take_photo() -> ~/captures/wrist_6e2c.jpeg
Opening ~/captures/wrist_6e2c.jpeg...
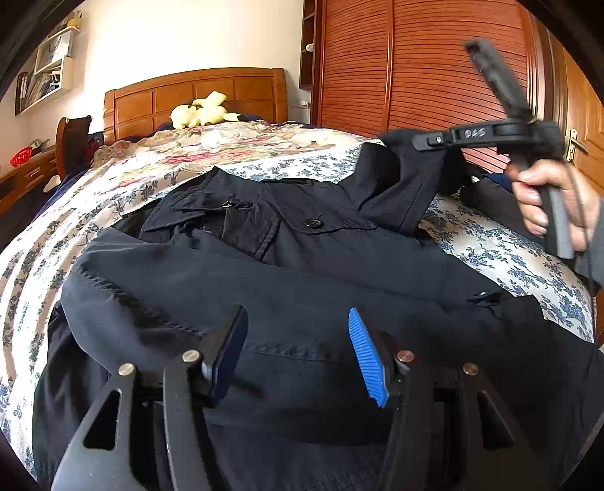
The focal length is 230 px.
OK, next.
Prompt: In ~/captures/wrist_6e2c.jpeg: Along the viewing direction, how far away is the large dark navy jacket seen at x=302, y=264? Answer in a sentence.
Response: From the look of it, the large dark navy jacket seen at x=302, y=264 is 0.240 meters from the camera.

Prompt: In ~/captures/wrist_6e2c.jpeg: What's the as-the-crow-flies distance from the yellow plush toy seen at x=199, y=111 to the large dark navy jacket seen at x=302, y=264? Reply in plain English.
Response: Straight-line distance, the yellow plush toy seen at x=199, y=111 to the large dark navy jacket seen at x=302, y=264: 1.512 meters.

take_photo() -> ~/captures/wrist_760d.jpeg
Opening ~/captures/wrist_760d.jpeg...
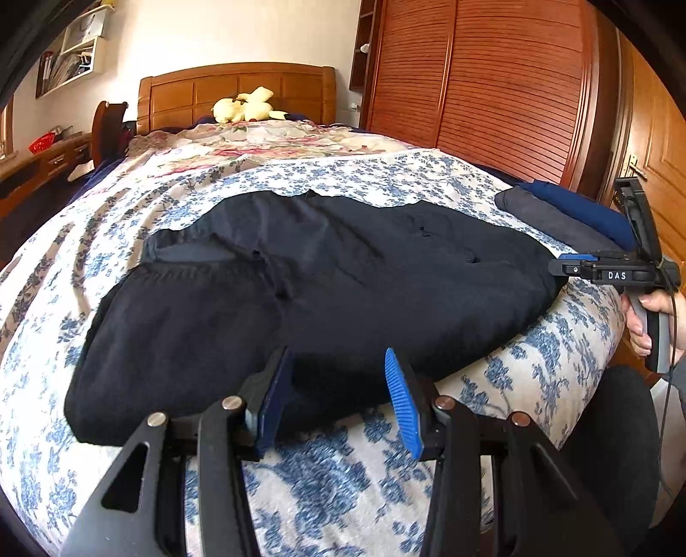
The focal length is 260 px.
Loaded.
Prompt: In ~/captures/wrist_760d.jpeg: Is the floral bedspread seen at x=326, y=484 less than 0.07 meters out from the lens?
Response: no

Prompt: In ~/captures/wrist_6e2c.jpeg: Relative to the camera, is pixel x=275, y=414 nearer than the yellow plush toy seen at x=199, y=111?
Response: yes

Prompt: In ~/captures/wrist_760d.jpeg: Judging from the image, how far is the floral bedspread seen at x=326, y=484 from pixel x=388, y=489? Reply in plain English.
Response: Straight-line distance, the floral bedspread seen at x=326, y=484 to pixel x=388, y=489: 0.034 meters.

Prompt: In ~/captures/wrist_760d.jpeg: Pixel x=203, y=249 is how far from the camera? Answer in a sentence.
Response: Along the camera's viewing axis, pixel x=203, y=249 is 0.247 meters out.

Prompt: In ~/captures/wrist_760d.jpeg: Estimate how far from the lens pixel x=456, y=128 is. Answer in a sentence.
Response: The camera is separated from pixel x=456, y=128 by 0.948 meters.

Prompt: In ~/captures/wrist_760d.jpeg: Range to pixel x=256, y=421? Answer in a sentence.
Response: Pixel x=256, y=421 sits 0.069 meters from the camera.

